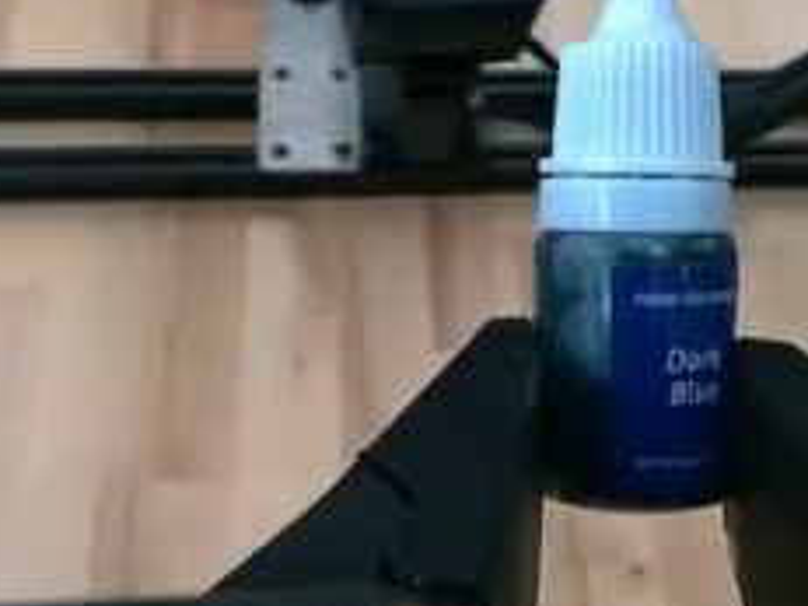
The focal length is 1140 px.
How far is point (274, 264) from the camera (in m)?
0.553
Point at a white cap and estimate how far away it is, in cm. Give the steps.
Location: (638, 169)
Endpoints: (557, 92), (718, 92)
Apparent span = 718 - 557 = 161 px
True span: about 1.4 cm
Distance from the camera = focal length * true span / apparent span = 1140 * 1.4 / 161 = 9.9 cm
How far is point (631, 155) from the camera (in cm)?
9.8
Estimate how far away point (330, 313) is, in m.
0.540
